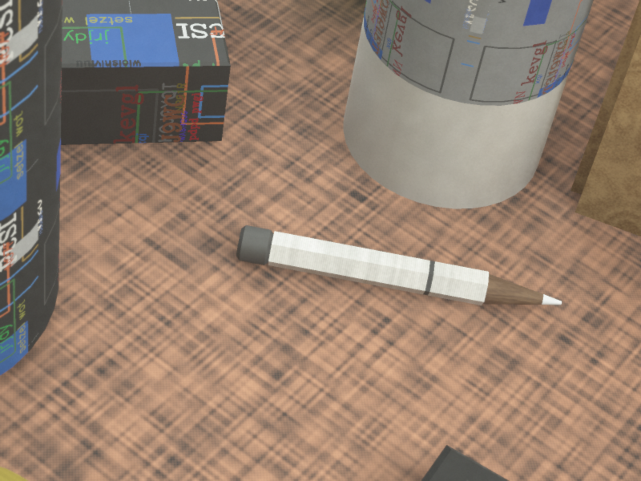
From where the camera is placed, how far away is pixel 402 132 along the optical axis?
1.370 ft

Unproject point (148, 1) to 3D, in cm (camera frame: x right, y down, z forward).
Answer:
(-4.9, -6.8, 42.9)

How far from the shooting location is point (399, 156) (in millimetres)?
424

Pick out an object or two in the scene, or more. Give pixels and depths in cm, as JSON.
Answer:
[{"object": "pencil", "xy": [381, 268], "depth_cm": 40.1}]

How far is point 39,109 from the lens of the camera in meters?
0.32

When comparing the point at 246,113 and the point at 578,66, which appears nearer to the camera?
the point at 246,113

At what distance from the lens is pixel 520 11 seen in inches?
14.98

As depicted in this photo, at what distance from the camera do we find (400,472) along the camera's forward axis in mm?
367

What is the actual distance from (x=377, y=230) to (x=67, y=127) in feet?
0.30

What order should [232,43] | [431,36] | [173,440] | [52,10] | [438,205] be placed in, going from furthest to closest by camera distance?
[232,43] → [438,205] → [431,36] → [173,440] → [52,10]

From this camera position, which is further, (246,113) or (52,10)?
(246,113)

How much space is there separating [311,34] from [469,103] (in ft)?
0.30

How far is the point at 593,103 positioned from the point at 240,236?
0.444ft

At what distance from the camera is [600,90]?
0.48m

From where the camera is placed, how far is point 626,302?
16.38 inches

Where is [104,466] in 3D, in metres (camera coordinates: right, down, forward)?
(-0.051, 0.054, 0.357)

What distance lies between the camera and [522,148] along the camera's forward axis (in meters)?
0.42

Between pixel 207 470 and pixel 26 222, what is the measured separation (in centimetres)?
7.5
